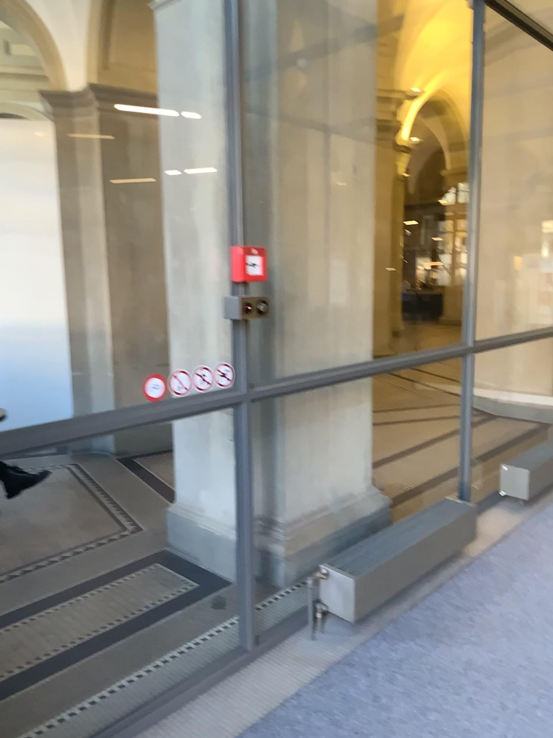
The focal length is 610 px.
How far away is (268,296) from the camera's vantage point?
3.09 m

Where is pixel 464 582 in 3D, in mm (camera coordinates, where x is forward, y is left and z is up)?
(3170, -978, -1148)

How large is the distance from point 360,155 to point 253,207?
1.44m

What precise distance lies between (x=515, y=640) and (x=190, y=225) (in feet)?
8.29

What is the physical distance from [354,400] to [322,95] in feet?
5.71

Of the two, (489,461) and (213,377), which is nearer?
(213,377)

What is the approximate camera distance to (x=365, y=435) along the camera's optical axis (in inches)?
151

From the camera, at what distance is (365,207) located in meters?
3.64

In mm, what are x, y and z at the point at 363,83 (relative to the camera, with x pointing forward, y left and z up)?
(3488, -500, 1582)

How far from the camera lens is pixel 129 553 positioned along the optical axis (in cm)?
362

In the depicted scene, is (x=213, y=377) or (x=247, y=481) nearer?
(x=213, y=377)

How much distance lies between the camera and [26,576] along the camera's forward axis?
3.32 m

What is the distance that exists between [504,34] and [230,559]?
3.85 m

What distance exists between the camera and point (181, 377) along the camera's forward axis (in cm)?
235

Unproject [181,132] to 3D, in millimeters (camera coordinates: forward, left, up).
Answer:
(3203, 492, 1196)

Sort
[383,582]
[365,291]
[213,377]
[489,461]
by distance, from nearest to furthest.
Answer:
[213,377] → [383,582] → [365,291] → [489,461]

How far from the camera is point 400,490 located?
4.46 m

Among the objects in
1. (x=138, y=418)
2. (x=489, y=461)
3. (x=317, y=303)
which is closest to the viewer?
(x=138, y=418)

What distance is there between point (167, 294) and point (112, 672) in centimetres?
185

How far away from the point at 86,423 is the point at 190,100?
76.7 inches

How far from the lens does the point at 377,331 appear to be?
4.05m

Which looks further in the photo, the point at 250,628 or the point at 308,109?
the point at 308,109

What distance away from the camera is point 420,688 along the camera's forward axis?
237 cm
